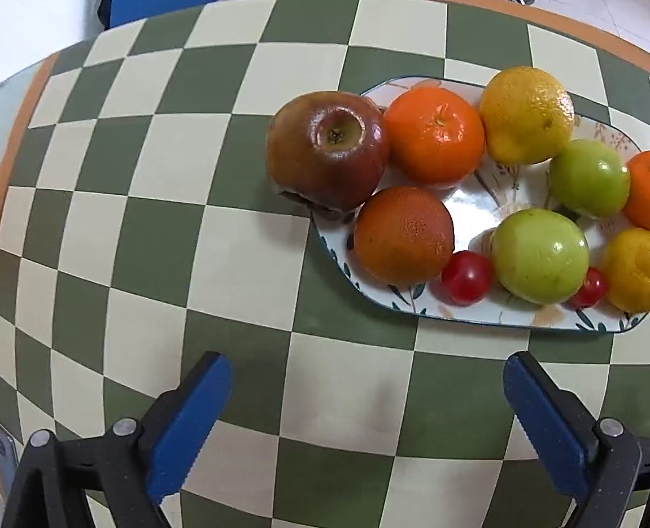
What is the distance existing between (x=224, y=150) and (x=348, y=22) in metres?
0.15

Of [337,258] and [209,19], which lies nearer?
[337,258]

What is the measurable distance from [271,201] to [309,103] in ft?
0.31

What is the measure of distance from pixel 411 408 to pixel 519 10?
14.62 inches

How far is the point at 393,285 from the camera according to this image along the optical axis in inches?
7.78

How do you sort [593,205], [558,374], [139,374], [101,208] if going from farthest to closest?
[101,208]
[139,374]
[558,374]
[593,205]

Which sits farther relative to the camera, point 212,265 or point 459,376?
point 212,265

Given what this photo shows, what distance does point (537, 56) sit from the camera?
225 millimetres

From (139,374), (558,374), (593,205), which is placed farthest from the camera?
(139,374)

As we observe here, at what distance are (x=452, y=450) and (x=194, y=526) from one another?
0.22 meters

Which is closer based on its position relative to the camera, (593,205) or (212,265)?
(593,205)

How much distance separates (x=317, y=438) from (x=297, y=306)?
0.09m

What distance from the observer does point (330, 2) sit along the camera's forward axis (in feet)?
0.83

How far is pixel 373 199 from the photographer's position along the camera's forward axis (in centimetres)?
17.5

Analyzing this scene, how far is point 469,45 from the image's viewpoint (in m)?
0.23

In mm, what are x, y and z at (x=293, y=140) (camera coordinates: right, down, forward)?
(-15, -57, 153)

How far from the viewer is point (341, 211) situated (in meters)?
0.18

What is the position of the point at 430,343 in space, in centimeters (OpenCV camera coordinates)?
(6.7, 5.2, 21.4)

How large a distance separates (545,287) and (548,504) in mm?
192

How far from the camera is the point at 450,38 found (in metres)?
0.24

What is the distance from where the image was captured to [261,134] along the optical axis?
24.5 centimetres

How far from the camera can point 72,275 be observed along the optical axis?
256mm

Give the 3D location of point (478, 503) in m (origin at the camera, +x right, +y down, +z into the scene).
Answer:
(0.107, 0.181, 0.194)
